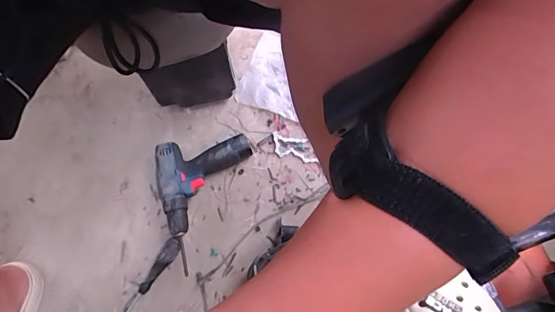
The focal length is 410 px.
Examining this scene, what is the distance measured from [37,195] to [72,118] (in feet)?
0.575

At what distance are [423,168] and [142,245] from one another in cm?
72.5

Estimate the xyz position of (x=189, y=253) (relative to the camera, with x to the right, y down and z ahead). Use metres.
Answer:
(-0.168, 0.187, 0.780)

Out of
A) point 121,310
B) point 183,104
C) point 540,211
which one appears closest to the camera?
point 540,211

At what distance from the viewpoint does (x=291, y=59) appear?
285 mm

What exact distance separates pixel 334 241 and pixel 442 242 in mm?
43

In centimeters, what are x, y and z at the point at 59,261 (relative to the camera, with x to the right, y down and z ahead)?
(-42.2, 20.5, 79.0)

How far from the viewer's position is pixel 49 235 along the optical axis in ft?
2.620

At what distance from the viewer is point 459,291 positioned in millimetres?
422

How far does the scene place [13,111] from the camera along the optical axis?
0.446 metres

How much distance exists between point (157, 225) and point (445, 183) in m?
0.719

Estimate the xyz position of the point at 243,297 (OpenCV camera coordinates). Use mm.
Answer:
(-17, 68, 196)

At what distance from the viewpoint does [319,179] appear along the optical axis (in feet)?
2.686

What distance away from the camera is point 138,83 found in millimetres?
864

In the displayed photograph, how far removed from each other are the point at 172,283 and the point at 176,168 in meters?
0.216

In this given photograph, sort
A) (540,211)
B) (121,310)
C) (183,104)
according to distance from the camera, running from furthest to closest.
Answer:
(183,104)
(121,310)
(540,211)

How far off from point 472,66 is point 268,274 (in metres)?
0.125

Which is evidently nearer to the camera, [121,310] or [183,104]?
[121,310]

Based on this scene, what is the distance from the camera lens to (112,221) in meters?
0.805

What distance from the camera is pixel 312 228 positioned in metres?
0.183

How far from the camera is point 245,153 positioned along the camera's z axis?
79.3cm

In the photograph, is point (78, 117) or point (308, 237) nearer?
point (308, 237)
